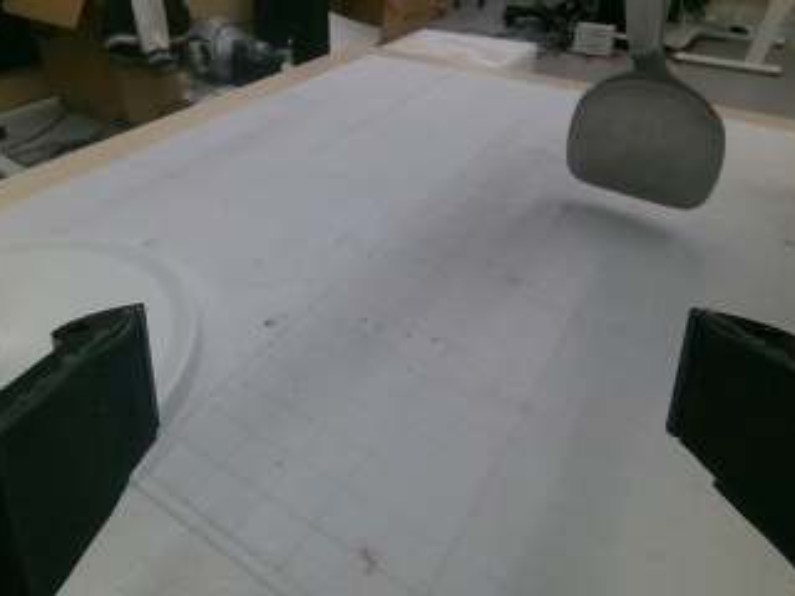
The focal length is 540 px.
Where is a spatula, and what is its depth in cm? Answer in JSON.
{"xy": [644, 142], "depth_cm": 32.6}
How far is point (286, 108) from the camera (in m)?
0.56
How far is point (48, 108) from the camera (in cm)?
229.8
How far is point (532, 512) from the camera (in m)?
0.20
